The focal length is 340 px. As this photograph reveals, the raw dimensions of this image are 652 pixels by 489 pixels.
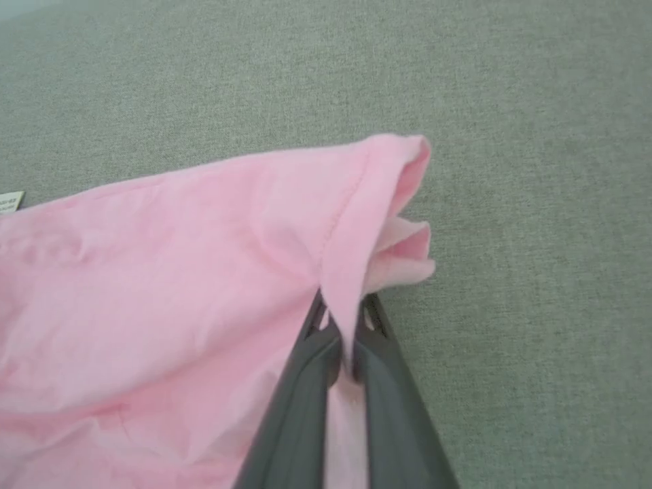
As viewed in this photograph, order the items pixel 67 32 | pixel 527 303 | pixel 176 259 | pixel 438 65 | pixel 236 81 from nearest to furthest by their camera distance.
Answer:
1. pixel 527 303
2. pixel 176 259
3. pixel 438 65
4. pixel 236 81
5. pixel 67 32

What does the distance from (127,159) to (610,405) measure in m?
0.268

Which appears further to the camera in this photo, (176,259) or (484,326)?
(176,259)

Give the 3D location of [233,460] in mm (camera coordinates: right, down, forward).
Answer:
(-37, 86, 135)

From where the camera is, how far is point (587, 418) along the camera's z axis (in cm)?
12.3

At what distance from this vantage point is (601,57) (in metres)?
0.170

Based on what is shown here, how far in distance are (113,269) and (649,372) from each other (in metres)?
0.241

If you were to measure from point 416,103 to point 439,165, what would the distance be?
0.040 metres

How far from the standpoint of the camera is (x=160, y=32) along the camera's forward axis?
0.792 ft

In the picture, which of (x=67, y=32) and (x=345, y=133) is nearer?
(x=345, y=133)

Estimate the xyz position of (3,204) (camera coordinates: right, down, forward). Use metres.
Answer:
(-0.199, -0.025, 0.210)

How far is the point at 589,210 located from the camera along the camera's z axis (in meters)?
0.145

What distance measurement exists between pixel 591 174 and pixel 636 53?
89mm

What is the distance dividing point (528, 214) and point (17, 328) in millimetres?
252

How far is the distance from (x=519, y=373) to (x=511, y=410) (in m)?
0.015

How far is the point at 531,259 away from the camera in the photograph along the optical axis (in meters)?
0.143

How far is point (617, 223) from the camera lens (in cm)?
14.1

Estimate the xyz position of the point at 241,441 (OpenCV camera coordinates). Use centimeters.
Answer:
(-3.3, 7.8, 13.4)

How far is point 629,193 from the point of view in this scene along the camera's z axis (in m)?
0.144

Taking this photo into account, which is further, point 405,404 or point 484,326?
point 484,326

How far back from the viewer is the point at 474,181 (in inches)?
6.18

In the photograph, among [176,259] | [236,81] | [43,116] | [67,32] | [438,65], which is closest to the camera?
[176,259]

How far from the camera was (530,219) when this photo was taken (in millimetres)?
148
